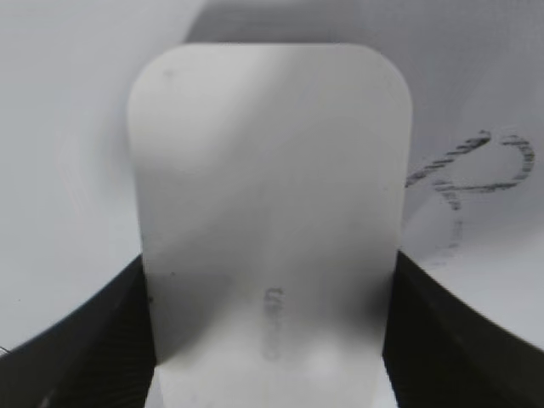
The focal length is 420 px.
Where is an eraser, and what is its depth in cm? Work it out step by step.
Pixel: (267, 195)
Edges: (139, 225), (399, 225)
Size in pixels = 399 - 139 = 260 px
Real size: about 6.0 cm
Depth = focal length * real size / size in pixels = 420 * 6.0 / 260 = 9.7 cm
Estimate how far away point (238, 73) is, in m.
0.084
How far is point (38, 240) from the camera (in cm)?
14.5
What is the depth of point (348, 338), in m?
0.107
